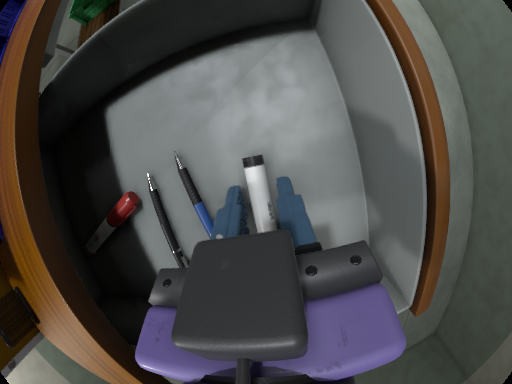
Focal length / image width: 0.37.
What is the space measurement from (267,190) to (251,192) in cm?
1.3

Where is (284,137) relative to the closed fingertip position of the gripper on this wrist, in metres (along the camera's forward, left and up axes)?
(-0.004, -0.020, 0.049)

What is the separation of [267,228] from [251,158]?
0.06 metres

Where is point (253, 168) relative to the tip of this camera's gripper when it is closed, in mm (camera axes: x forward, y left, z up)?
(-14, 6, 21)

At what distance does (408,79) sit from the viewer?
6.4 centimetres

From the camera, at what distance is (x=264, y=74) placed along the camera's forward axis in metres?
0.14

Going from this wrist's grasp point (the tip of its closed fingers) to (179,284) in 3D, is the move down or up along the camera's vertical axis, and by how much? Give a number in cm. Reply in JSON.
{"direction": "down", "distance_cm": 3.7}

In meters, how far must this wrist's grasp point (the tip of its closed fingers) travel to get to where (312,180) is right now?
0.05

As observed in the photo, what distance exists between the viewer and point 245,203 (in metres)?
0.17

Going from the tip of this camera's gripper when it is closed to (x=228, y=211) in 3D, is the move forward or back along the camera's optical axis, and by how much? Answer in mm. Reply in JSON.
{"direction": "back", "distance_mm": 36}

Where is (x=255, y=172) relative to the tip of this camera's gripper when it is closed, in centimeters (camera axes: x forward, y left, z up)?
(-1.4, 0.5, 1.8)

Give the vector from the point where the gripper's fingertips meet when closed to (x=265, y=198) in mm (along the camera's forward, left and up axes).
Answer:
(-9, -3, -2)

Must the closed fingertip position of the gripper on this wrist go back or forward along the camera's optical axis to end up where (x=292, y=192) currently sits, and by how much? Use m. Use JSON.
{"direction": "back", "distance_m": 0.031}

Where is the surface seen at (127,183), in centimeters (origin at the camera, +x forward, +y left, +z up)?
(17.0, 13.8, 0.9)

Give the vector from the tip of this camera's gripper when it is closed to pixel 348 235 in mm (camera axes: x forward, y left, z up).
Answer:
(10, -87, -40)

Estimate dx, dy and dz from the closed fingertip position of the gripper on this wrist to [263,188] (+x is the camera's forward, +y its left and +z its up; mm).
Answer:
(-11, -1, 5)

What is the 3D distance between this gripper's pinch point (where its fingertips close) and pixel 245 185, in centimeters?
1.7

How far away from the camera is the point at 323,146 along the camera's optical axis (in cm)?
15.4

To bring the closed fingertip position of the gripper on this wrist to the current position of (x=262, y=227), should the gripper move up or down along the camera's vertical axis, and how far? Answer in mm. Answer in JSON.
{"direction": "down", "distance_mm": 26}

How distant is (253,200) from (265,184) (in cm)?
1.6
